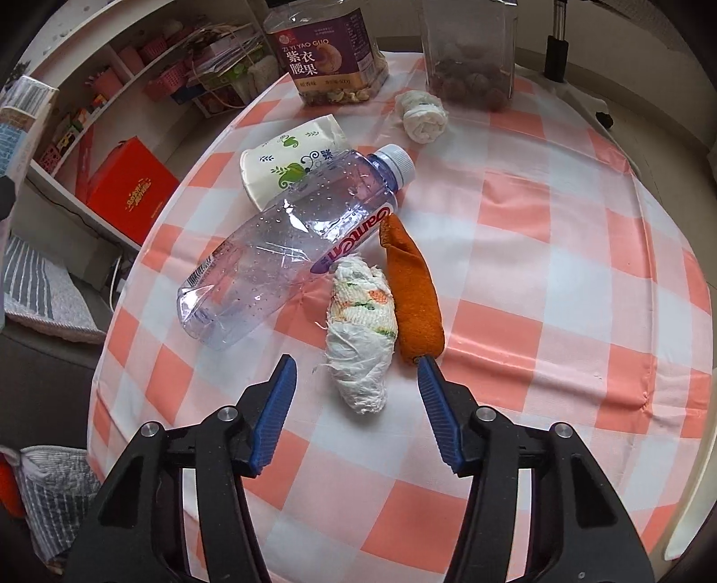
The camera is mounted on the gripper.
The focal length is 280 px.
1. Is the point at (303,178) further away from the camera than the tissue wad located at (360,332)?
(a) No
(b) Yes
(b)
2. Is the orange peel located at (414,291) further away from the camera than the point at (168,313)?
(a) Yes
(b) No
(b)
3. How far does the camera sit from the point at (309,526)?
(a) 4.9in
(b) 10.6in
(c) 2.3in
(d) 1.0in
(a)
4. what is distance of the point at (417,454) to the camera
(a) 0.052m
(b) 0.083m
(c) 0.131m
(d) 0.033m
(c)
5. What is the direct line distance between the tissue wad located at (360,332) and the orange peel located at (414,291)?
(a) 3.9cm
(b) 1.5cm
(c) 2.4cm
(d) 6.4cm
(a)
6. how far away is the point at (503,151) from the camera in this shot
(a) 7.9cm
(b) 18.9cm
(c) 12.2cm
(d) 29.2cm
(b)
